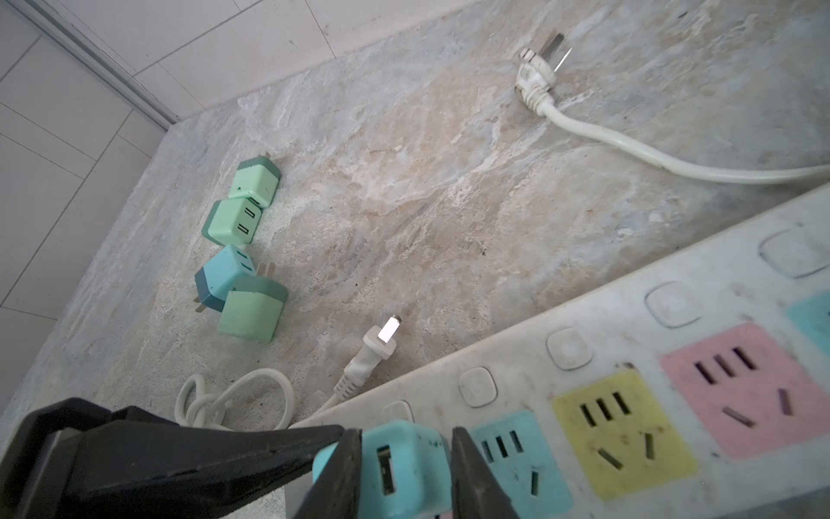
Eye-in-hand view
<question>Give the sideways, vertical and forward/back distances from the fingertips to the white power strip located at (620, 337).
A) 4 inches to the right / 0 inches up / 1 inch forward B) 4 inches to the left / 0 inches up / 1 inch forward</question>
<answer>A</answer>
